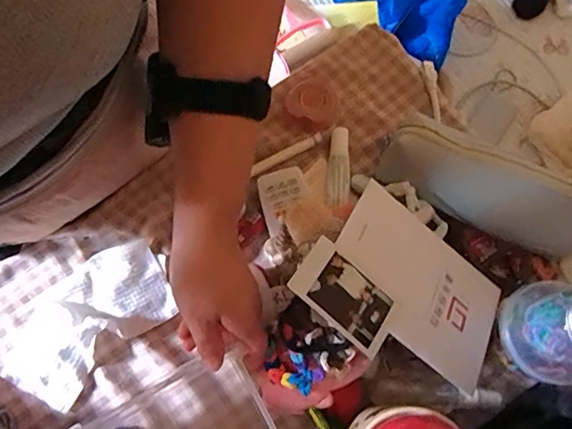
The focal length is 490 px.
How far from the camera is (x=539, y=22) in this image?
95.4 centimetres

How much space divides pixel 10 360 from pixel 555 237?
1.660 feet

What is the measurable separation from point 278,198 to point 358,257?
0.395 feet

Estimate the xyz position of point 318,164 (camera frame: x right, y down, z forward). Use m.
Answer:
(0.033, -0.051, 0.502)

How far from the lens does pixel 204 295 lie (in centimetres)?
33.8

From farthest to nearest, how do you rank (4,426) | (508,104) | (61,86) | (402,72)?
1. (508,104)
2. (402,72)
3. (4,426)
4. (61,86)

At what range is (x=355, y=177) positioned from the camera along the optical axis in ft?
1.62

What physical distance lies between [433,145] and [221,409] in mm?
306

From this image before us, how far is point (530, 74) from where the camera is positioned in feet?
2.96

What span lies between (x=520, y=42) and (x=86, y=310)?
2.936ft

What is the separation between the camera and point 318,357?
14.78 inches

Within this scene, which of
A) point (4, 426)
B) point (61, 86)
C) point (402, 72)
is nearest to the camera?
point (61, 86)

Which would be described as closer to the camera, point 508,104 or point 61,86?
point 61,86

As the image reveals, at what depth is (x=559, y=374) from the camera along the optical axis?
1.307ft

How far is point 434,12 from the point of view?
2.807 feet

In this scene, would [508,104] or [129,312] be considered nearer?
[129,312]

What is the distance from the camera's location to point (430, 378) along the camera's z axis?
1.413 feet

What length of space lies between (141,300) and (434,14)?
2.321 feet

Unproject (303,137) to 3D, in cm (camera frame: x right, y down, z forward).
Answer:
(1.7, -7.8, 50.3)

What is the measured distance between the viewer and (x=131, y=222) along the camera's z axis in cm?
46.7

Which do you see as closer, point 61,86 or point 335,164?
point 61,86

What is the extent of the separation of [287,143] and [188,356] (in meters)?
0.23

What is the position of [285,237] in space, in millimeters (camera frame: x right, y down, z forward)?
(-1, 22, 439)
